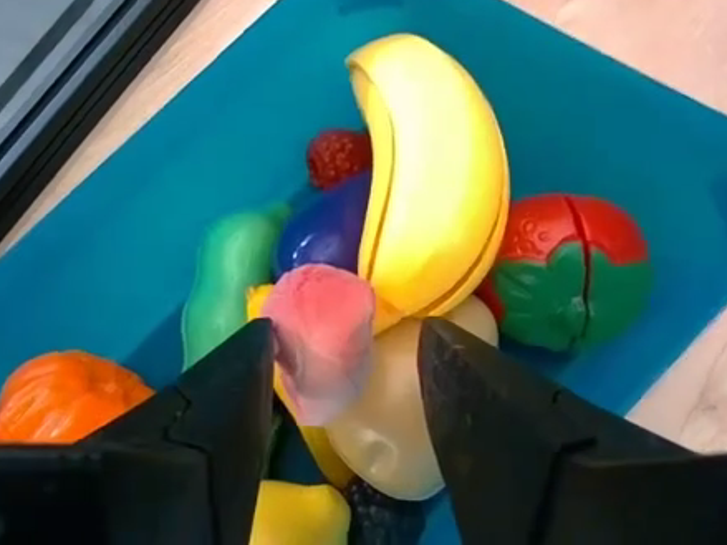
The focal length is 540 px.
- If the teal tupperware at (694, 133) tows the yellow banana at (436, 181) behind it, which way is the pair heading in the image, left or right?
- Right
- To check whether a tray fits between them, you run a ruler from the yellow banana at (436, 181) toward the teal tupperware at (694, 133). Which way in the picture does it point, left or right?
- Right
